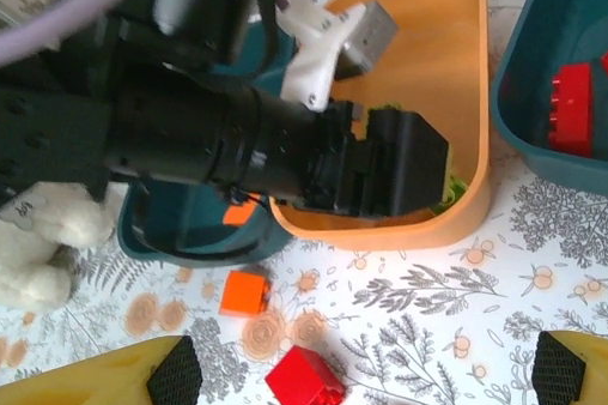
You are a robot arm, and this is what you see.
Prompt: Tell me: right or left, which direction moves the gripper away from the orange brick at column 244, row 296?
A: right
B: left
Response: A

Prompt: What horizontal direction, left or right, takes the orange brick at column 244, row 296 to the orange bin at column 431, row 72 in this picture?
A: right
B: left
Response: A

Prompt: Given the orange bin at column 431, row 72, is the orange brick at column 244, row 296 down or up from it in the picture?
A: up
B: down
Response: B

